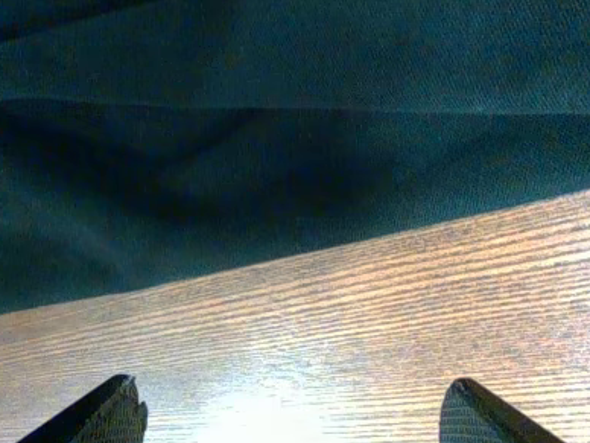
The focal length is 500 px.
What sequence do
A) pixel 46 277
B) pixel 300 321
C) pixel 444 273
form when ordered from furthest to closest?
pixel 46 277
pixel 300 321
pixel 444 273

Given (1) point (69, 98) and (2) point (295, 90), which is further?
(1) point (69, 98)

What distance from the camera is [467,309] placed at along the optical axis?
158mm

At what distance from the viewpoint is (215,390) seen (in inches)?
8.24

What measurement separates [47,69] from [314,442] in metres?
0.185

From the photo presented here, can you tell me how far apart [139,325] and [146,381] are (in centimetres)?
2.8

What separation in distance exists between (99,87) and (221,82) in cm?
5.6

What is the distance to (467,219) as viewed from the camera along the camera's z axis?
152 mm

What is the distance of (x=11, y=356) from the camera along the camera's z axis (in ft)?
0.872

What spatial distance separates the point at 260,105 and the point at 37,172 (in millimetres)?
110

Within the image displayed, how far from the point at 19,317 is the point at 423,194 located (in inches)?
8.67

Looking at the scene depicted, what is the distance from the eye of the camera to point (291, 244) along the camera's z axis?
0.562 feet

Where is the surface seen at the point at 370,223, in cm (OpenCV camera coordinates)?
(2.4, 0.0, 15.9)

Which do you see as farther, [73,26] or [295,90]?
[73,26]

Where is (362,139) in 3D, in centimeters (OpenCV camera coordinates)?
(2.2, -2.6, 15.8)

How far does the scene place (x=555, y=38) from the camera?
0.128 m

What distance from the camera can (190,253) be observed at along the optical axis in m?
0.190

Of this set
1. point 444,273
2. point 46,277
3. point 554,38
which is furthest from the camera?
point 46,277

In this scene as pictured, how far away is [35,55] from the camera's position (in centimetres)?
20.2

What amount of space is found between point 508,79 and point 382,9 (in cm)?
4.2

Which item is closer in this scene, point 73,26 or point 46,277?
point 73,26

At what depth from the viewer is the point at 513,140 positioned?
138mm

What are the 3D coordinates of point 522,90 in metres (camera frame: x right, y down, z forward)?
(0.061, -0.035, 0.133)
